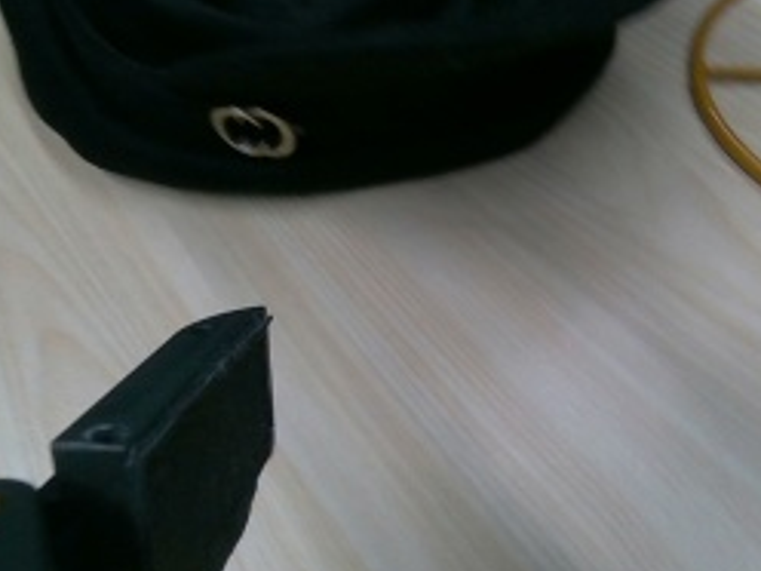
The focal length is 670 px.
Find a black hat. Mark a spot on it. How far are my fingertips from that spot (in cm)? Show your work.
Where the fingertips would meet: at (511, 333), depth ≈ 11.2 cm
Black hat: at (256, 56), depth ≈ 18.0 cm
Ahead = object depth − fingertip depth = 18.0 − 11.2 = 6.8 cm
Right of the fingertips ≈ -6.4 cm
Down from the fingertips ≈ -7.1 cm
Distance = √(ahead² + right² + down²) = √(6.8² + (-6.4)² + (-7.1)²) = 11.7 cm
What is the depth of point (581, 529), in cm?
15.6
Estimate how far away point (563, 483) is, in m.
0.16
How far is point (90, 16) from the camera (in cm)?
20.7
